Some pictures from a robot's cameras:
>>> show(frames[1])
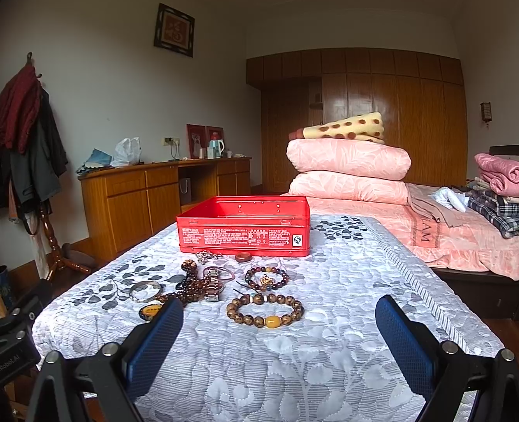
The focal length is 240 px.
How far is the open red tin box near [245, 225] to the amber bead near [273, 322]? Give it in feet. Best guess: 0.7 feet.
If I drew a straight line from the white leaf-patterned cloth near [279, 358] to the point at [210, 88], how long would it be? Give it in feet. Around 11.6 feet, point to point.
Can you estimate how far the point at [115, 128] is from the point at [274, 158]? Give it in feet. I get 10.1 feet.
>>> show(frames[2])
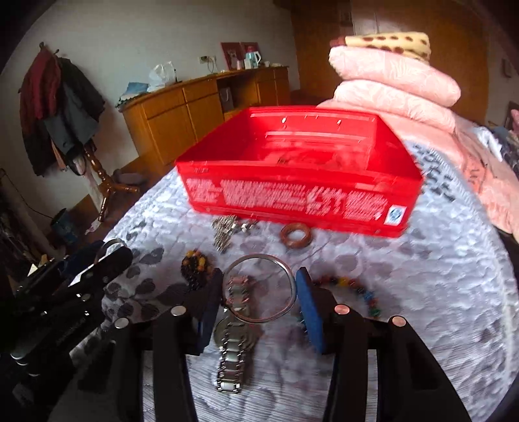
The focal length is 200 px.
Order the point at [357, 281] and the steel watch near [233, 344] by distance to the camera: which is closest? The steel watch near [233, 344] is closer to the camera.
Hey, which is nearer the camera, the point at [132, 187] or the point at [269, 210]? It's the point at [269, 210].
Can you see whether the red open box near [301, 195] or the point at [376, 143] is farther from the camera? I think the point at [376, 143].
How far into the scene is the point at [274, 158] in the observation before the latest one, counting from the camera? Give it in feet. The point at [274, 158] in the observation before the latest one sits about 14.7 feet away.
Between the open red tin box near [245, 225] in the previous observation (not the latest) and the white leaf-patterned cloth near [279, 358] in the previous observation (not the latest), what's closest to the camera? The nearer one is the white leaf-patterned cloth.
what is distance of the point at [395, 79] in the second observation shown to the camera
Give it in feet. Around 1.8 feet.
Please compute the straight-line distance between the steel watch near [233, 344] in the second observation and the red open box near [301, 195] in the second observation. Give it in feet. Roughly 0.4 feet in a straight line.
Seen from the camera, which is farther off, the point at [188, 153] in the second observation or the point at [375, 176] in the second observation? I think the point at [188, 153] in the second observation.
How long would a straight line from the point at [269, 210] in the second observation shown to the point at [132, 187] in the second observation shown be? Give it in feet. Around 4.6 feet, point to point.
